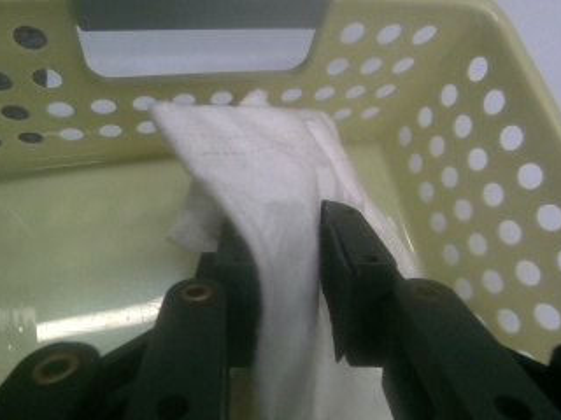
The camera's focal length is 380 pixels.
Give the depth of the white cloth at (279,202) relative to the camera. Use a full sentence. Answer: From where the picture was taken, the white cloth at (279,202) is about 0.092 m away.
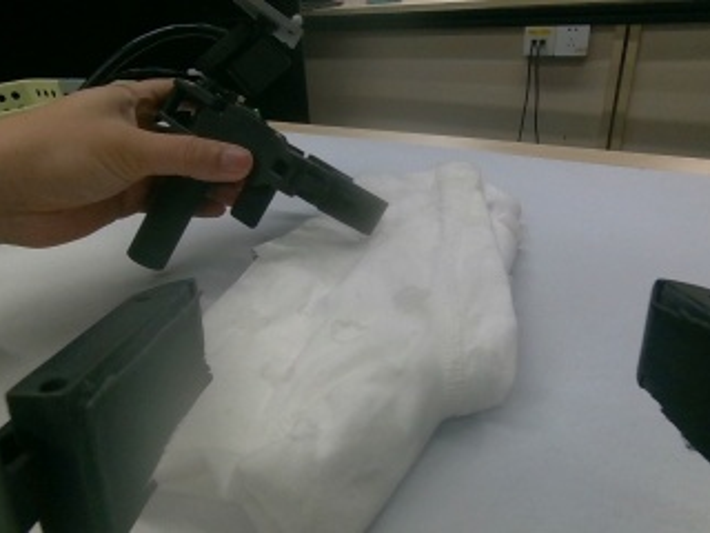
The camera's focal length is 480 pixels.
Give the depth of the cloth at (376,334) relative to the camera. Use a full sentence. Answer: From where the picture was taken, the cloth at (376,334) is about 0.194 m away.
